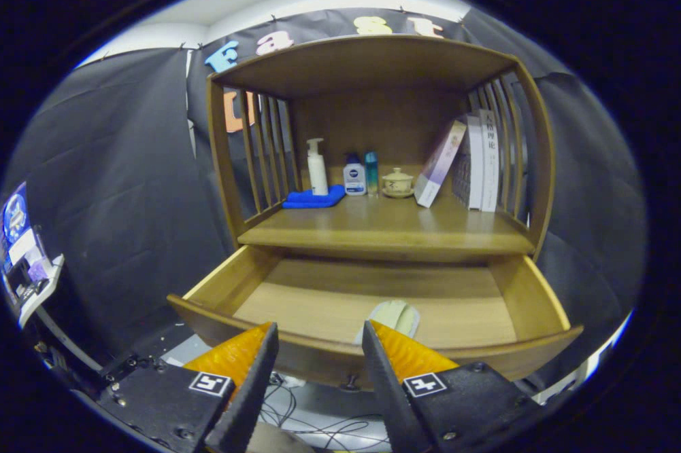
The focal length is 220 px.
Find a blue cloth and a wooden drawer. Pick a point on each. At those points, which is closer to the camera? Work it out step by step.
Blue cloth: at (299, 200), depth ~ 56.1 cm
Wooden drawer: at (486, 303), depth ~ 28.7 cm
Depths: 28.7 < 56.1
Answer: wooden drawer
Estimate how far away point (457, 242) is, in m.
0.29
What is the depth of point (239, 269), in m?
0.38
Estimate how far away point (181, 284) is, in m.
1.03
